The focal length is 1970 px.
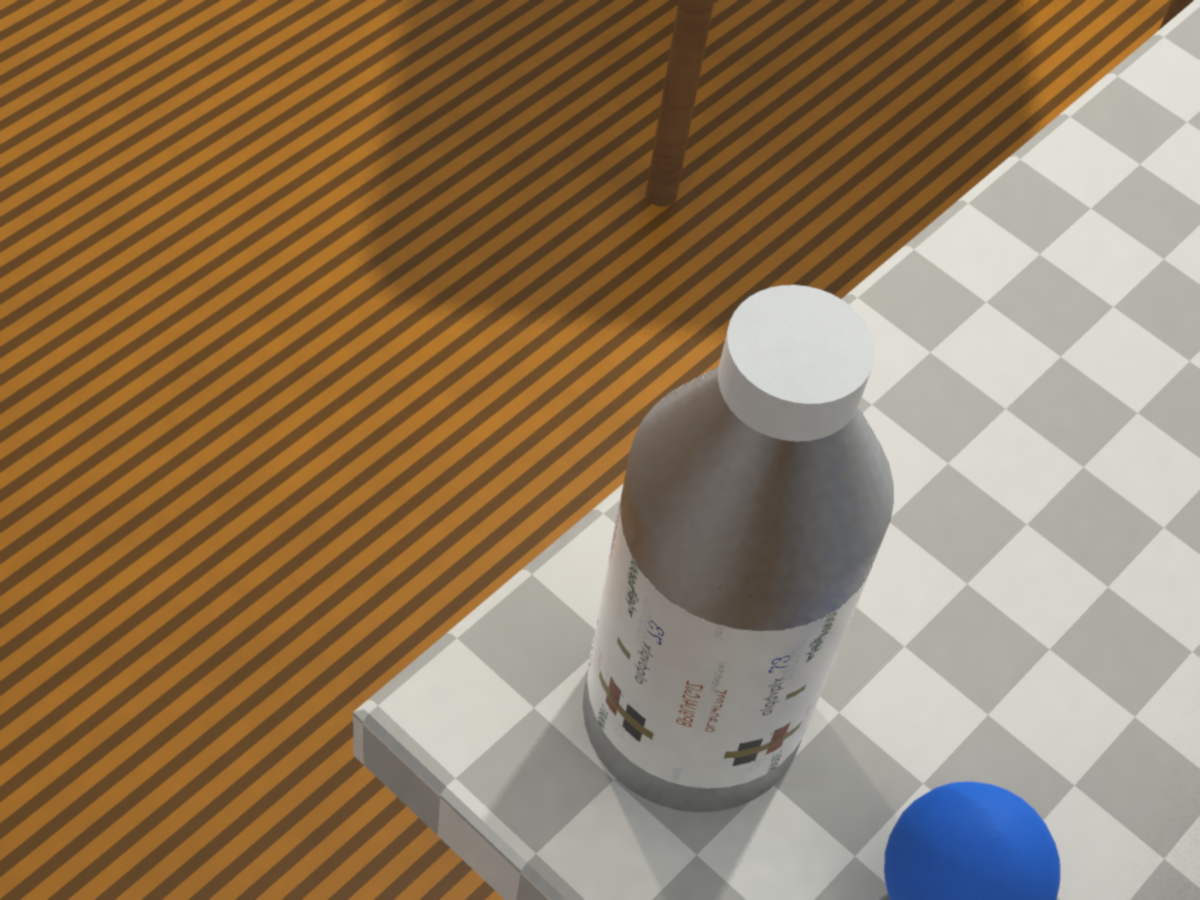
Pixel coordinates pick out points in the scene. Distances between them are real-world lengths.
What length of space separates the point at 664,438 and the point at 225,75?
1434mm

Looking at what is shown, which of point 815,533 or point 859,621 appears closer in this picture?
point 815,533

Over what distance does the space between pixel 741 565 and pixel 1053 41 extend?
1.599 metres

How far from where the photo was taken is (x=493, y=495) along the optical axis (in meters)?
1.546

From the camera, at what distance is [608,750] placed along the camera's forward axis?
508mm

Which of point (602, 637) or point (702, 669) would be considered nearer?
point (702, 669)

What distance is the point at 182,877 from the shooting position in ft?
4.416

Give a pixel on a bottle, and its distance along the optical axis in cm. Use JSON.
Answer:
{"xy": [738, 557], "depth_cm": 41.5}

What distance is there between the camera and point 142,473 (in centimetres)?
152.7

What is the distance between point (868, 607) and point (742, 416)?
0.167 meters

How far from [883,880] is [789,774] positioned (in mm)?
37

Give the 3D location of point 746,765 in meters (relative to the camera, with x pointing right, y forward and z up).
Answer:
(0.036, 0.491, -0.079)

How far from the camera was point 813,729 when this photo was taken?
528 mm

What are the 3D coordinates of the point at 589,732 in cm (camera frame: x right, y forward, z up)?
(-0.3, 51.8, -7.4)

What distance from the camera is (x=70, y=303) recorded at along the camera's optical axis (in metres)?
1.613

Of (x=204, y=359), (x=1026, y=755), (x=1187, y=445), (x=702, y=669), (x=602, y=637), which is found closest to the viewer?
(x=702, y=669)

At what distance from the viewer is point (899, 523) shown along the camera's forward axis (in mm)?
568

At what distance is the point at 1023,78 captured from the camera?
1871 millimetres
